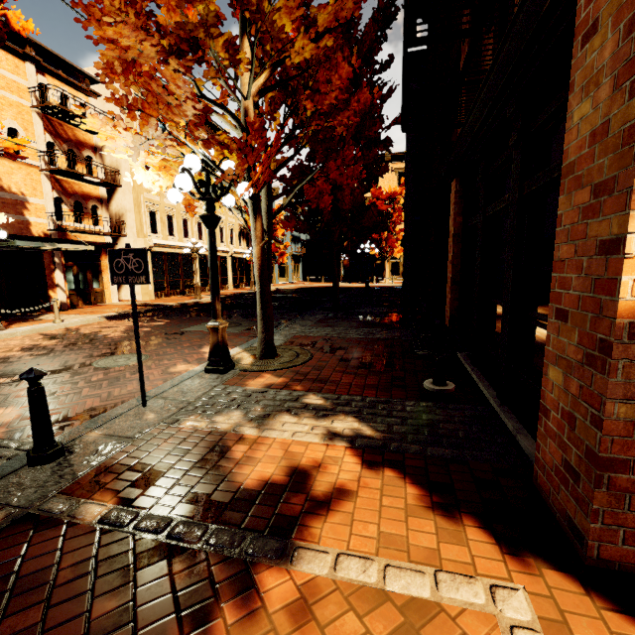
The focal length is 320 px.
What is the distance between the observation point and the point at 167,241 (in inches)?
826

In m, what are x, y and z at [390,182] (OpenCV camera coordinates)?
(8.72, -16.20, 37.97)

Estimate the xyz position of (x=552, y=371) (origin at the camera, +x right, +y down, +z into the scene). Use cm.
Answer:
(170, 39, 230)

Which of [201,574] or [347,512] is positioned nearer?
[201,574]

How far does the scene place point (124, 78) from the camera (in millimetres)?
3363

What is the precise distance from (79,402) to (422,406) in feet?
15.9

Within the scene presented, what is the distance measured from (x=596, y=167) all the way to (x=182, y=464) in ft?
12.3

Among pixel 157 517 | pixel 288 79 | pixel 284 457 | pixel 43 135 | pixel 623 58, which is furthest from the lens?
pixel 43 135

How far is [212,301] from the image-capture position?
17.4ft

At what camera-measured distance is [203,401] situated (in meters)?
4.25

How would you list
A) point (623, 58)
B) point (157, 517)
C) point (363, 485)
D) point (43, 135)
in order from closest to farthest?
point (623, 58) < point (157, 517) < point (363, 485) < point (43, 135)

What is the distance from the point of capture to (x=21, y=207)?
45.6ft

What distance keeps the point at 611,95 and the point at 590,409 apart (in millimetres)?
1732

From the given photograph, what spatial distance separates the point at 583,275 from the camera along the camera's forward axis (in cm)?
193

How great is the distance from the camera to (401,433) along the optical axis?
3354mm

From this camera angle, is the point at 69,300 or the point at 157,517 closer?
the point at 157,517

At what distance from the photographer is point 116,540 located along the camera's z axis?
211 cm

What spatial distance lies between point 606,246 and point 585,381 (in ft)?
2.57

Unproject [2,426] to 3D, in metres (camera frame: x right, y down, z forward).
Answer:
(-3.93, 1.35, 3.96)

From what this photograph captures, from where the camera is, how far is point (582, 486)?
1.90 metres

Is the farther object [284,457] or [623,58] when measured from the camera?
[284,457]

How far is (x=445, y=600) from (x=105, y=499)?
247cm

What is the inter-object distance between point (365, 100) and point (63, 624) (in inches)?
240
